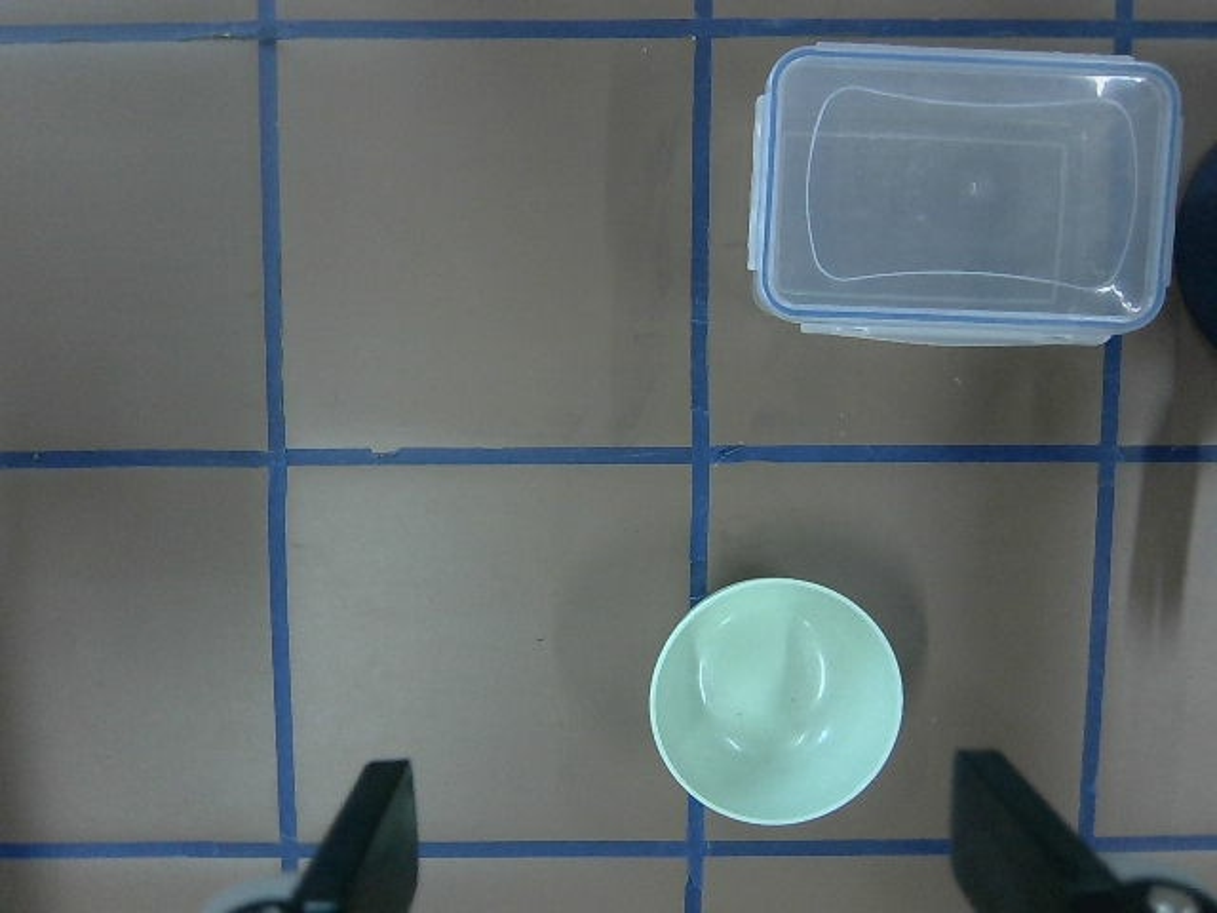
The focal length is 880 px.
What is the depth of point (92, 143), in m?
0.500
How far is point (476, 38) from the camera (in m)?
0.495
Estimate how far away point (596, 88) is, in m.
0.497
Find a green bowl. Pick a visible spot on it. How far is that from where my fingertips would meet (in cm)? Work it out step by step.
Where the fingertips would meet: pixel (677, 775), depth ≈ 16.0 cm
Green bowl: pixel (774, 683), depth ≈ 52.3 cm
Ahead = object depth - fingertip depth = 52.3 - 16.0 = 36.3 cm
Right of the fingertips ≈ 8.4 cm
Down from the fingertips ≈ 7.7 cm
Straight-line distance = √(ahead² + right² + down²) = √(36.3² + 8.4² + 7.7²) = 38.0 cm
